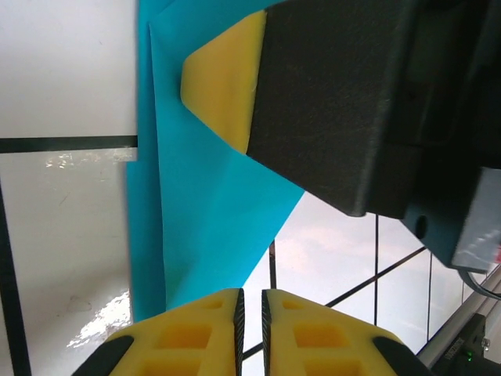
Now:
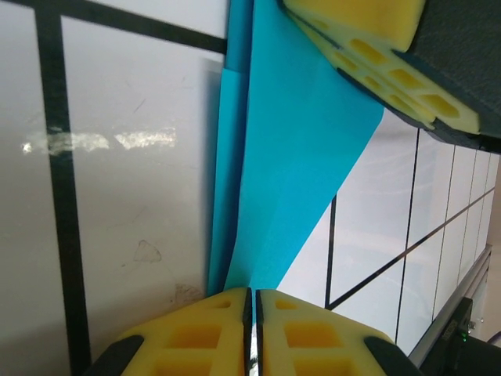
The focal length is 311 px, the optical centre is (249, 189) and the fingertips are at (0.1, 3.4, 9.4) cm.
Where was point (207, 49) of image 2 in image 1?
[120, 147]
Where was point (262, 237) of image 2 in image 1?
[190, 283]
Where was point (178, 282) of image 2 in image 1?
[108, 323]
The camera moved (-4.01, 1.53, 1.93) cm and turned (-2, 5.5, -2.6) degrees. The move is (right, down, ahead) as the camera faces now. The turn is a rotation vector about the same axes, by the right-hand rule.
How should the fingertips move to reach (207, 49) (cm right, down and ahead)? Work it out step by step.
Same point in image 1: (120, 147)
Lens distortion: small
Corrected for the turn = (120, 147) rotated by (2, -5.5, 2.6) degrees = (85, 127)
Disparity in x = 85 - 207 = -122 px
Pixels from centre = 85 - 249 = -164 px
Depth = (focal length * move right - pixels from centre * move ahead) / disparity = (311 * (-4.01) - (-164) * 1.93) / (-122) = (-1247.11 - (-316.52)) / (-122) = -930.59 / (-122) = 7.6 cm
Right of the camera = (x - centre x) * depth / focal length = (207 - 249) * 7.6 / 311 = -1.0 cm
Down from the camera = (y - centre y) * depth / focal length = (49 - 189) * 7.6 / 311 = -3.4 cm
From the fingertips = (right, down, depth) - fingertips = (-1.0, -3.4, 7.6) - (0.1, 3.4, 9.4) = (-1.1, -6.8, -1.8) cm
Would the fingertips close on that exact spot? no
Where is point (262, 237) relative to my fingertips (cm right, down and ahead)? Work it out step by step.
Same point in image 1: (190, 283)
Lens distortion: small
Corrected for the turn = (190, 283) rotated by (2, -5.5, 2.6) degrees = (155, 270)
Disparity in x = 155 - 262 = -107 px
Pixels from centre = 155 - 249 = -94 px
Depth = (focal length * move right - pixels from centre * move ahead) / disparity = (311 * (-4.01) - (-94) * 1.93) / (-107) = (-1247.11 - (-181.42)) / (-107) = -1065.69 / (-107) = 10.0 cm
Right of the camera = (x - centre x) * depth / focal length = (262 - 249) * 10.0 / 311 = 0.4 cm
Down from the camera = (y - centre y) * depth / focal length = (237 - 189) * 10.0 / 311 = 1.5 cm
From the fingertips = (right, down, depth) - fingertips = (0.4, 1.5, 10.0) - (0.1, 3.4, 9.4) = (0.3, -1.9, 0.6) cm
Would the fingertips close on that exact spot? maybe
